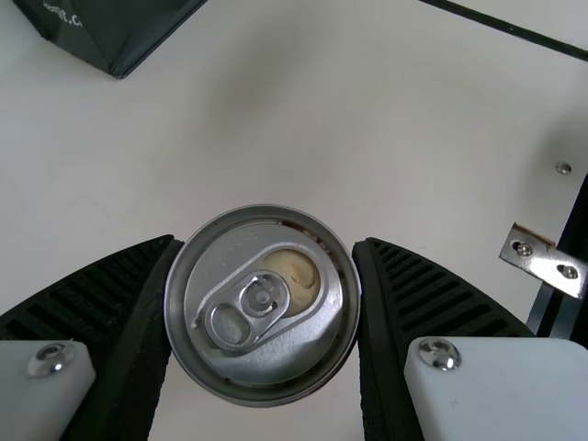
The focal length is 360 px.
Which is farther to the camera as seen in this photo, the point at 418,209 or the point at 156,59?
the point at 156,59

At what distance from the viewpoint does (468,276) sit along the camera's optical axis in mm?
308

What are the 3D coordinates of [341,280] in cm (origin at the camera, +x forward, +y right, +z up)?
(10.4, 1.4, -1.9)

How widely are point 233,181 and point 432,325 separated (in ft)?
0.941

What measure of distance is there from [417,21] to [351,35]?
0.082m

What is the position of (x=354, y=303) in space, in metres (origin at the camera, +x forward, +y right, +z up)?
(0.101, 0.017, -0.025)

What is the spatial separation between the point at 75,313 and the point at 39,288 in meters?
0.288

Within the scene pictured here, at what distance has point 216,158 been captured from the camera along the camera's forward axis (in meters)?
0.358

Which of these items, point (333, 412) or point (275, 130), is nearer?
point (333, 412)

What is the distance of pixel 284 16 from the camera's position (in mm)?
432

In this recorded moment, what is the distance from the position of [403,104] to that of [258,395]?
352mm

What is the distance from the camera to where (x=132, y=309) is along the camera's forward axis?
0.290 feet

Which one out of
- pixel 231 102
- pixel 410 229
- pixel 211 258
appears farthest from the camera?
pixel 231 102

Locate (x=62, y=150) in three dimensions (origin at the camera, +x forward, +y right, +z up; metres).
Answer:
(0.366, -0.239, 0.067)

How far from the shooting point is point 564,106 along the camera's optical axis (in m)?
0.373

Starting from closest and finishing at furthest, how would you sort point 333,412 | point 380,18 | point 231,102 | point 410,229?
point 333,412, point 410,229, point 231,102, point 380,18

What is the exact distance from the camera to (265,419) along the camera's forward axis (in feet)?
0.885

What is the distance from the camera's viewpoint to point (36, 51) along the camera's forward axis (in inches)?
16.50

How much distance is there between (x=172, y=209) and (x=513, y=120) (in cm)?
35.5

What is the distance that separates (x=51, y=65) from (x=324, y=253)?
1.506 ft

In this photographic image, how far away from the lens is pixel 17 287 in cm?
31.3

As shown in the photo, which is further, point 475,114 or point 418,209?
point 475,114

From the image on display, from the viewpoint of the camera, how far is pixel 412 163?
1.151ft
